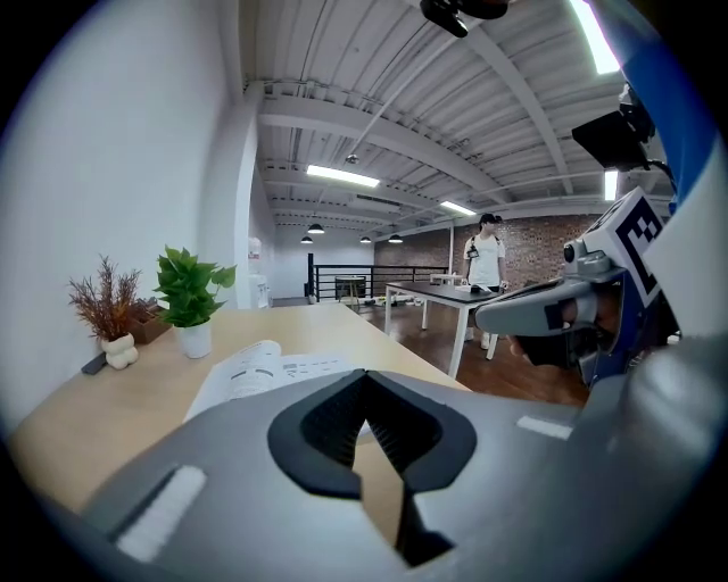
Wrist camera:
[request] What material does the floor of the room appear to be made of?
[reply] Brown wood or wood-look flooring
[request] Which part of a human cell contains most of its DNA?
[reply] The nucleus
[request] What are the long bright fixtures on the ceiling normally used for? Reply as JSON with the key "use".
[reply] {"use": "lighting the room"}
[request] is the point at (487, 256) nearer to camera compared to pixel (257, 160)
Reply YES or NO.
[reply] YES
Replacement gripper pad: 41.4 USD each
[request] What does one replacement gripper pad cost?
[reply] 41.4 USD
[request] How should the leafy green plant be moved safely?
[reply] Hold it by the pot, keeping it upright
